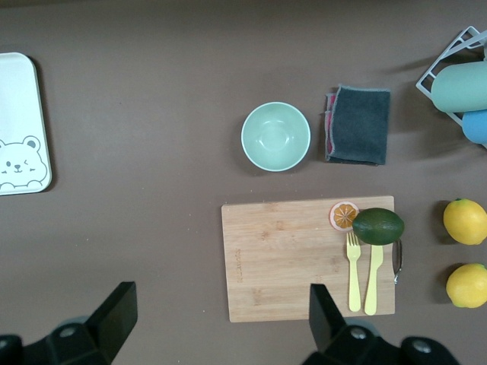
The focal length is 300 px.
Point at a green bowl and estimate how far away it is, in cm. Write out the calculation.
Position in the image: (275, 136)
Edge pixels: (241, 136), (310, 136)
Apparent size = 310 - 241 = 69 px
Actual size ≈ 12.1 cm
Distance = focal length · actual size / apparent size = 300 · 12.1 / 69 = 52.6 cm
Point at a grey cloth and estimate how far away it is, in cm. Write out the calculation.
Position in the image: (358, 124)
Edge pixels: (352, 163), (359, 88)
Apparent size = √((359 - 352)² + (163 - 88)²) = 75 px
Actual size ≈ 13.9 cm
Distance = focal length · actual size / apparent size = 300 · 13.9 / 75 = 55.6 cm
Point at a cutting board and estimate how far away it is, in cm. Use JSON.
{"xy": [297, 259], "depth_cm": 57.0}
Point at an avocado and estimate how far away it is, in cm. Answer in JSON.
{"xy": [378, 225], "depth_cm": 50.0}
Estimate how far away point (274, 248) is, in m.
0.568
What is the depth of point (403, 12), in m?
0.536
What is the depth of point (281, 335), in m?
0.599
